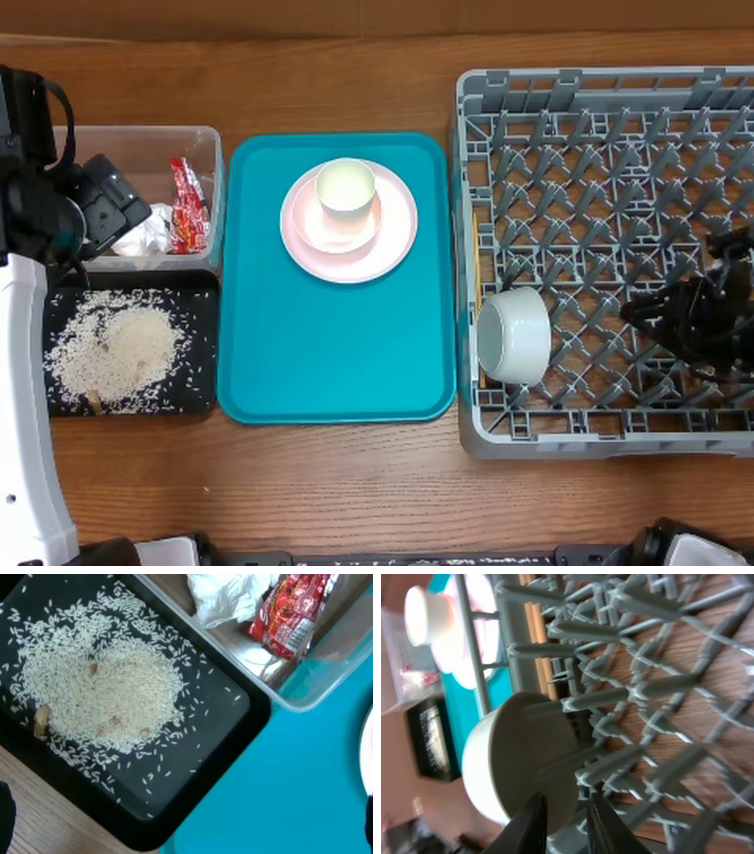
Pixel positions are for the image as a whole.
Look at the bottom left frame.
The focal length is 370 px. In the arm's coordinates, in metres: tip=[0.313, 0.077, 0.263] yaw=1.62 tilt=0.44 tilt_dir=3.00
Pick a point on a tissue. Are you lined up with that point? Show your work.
Tissue: at (225, 574)
Where the gripper would land: (167, 699)
Gap right in the picture ≈ 0.047 m
Gap up in the picture ≈ 0.111 m
Picture right, in the arm's axes = (cos(yaw), sin(yaw)) = (cos(1.62), sin(1.62)) = (-0.049, 0.999)
Picture up, in the arm's axes = (-sin(yaw), cos(yaw)) = (-0.999, -0.049)
Move = gap right × picture right + gap up × picture up = 0.047 × (-0.049, 0.999) + 0.111 × (-0.999, -0.049) = (-0.113, 0.042) m
Goal = tip + move = (0.313, 0.077) + (-0.113, 0.042) = (0.200, 0.119) m
Length of the move = √((-0.113)² + 0.042²) = 0.121 m
Lined up (within 0.02 m)? 0.121 ≥ 0.02, so no
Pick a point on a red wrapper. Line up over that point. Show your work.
Red wrapper: at (305, 585)
Where the gripper would land: (167, 699)
Gap right in the picture ≈ 0.116 m
Gap up in the picture ≈ 0.102 m
Picture right, in the arm's axes = (cos(yaw), sin(yaw)) = (cos(1.62), sin(1.62)) = (-0.049, 0.999)
Picture up, in the arm's axes = (-sin(yaw), cos(yaw)) = (-0.999, -0.049)
Move = gap right × picture right + gap up × picture up = 0.116 × (-0.049, 0.999) + 0.102 × (-0.999, -0.049) = (-0.108, 0.111) m
Goal = tip + move = (0.313, 0.077) + (-0.108, 0.111) = (0.205, 0.188) m
Length of the move = √((-0.108)² + 0.111²) = 0.155 m
Lined up to begin with (within 0.02 m)? 0.155 ≥ 0.02, so no
